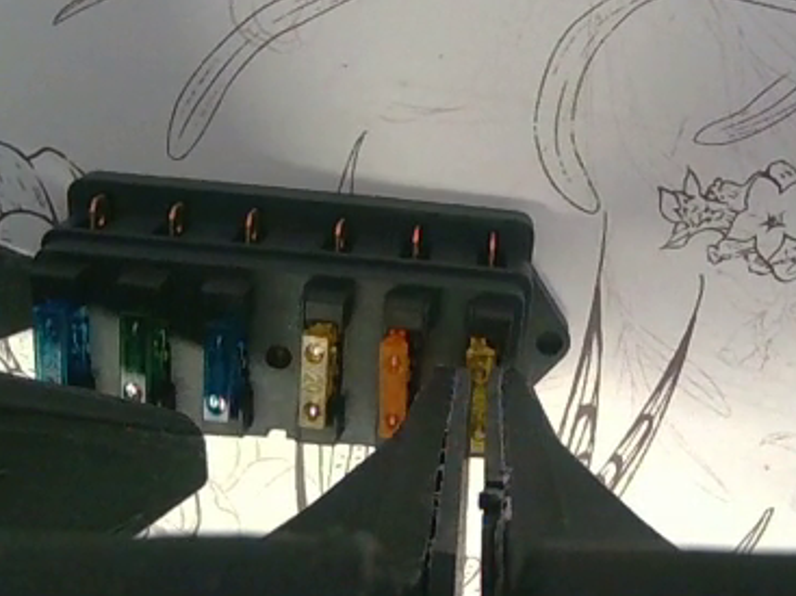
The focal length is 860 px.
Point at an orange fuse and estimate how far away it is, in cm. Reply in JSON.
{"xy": [395, 356], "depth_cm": 15.6}
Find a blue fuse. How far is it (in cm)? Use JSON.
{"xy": [226, 341], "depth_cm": 15.4}
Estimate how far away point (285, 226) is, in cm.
16.9
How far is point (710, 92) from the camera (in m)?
0.173
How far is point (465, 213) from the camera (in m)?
0.172
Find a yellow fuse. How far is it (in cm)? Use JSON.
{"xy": [322, 337], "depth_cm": 15.4}
